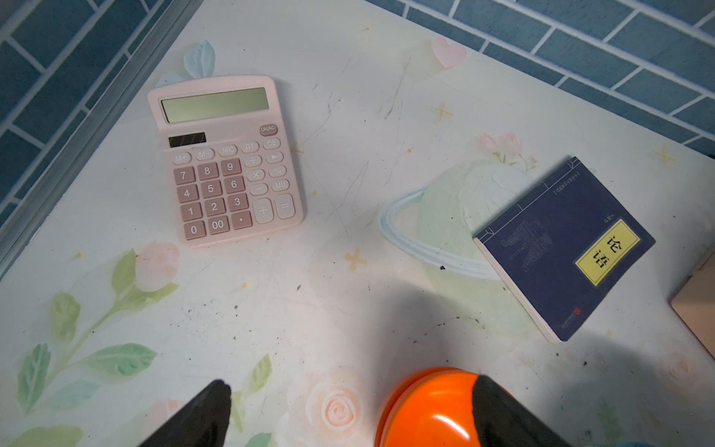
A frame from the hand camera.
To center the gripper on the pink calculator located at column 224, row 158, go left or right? left
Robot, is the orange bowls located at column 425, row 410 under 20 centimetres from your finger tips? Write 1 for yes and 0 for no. 1
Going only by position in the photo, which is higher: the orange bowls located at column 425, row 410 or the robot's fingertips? the robot's fingertips
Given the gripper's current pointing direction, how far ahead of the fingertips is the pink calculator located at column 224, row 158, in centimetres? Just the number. 18.7
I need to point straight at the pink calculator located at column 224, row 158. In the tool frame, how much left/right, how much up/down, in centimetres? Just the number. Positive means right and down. [-12.3, -3.9]
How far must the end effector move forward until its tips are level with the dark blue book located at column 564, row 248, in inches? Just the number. 7.2
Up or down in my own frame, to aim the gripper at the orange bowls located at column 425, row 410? down
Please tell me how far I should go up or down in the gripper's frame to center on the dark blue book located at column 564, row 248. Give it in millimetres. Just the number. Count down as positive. 52
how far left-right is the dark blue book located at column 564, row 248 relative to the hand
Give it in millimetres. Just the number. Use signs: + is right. 241
